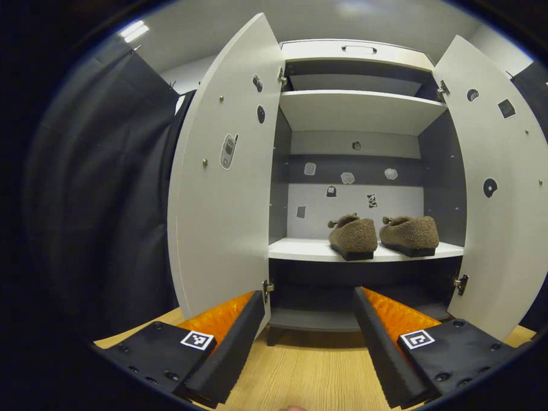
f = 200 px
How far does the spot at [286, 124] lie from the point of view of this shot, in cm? 59.2 centimeters
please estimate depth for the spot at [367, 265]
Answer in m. 0.581 meters
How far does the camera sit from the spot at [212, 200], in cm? 22.4 centimeters
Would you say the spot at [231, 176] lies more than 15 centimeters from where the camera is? yes
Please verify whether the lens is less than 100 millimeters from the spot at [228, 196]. no
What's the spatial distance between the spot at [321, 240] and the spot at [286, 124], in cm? 45.3 centimeters
